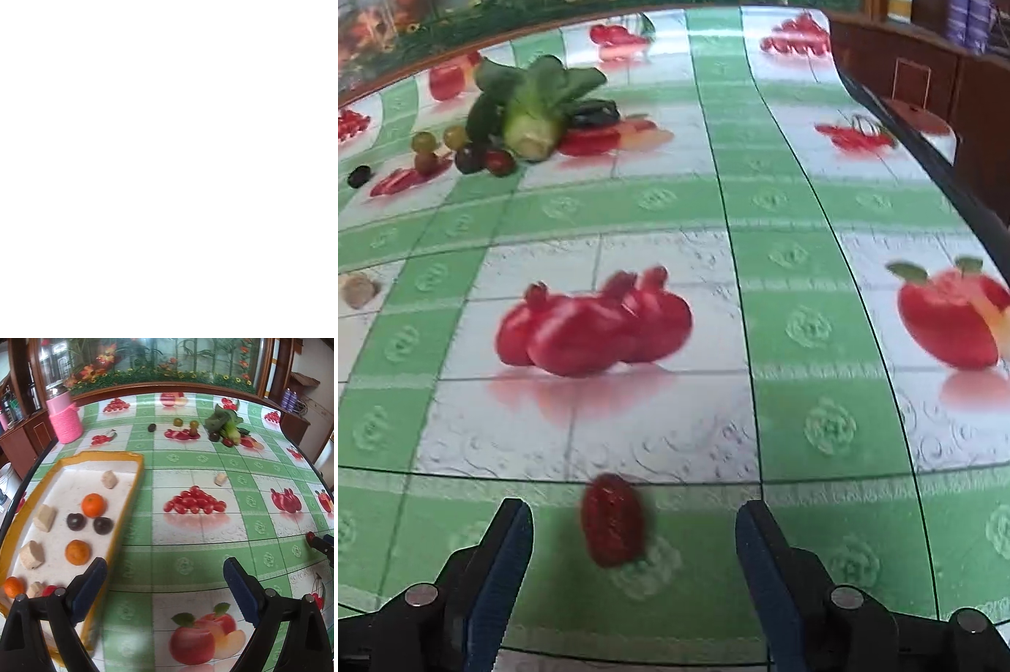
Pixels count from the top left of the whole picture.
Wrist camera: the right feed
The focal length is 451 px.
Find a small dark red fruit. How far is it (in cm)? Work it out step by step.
Position in the image: (612, 528)
Opposite edges: (579, 521), (648, 521)
Span in pixels = 648 - 579 = 69 px
True span ≈ 2.2 cm
Distance = focal length * true span / span in pixels = 451 * 2.2 / 69 = 14.4 cm
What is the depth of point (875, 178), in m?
0.241
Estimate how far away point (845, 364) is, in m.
0.166
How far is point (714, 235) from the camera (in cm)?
22.1
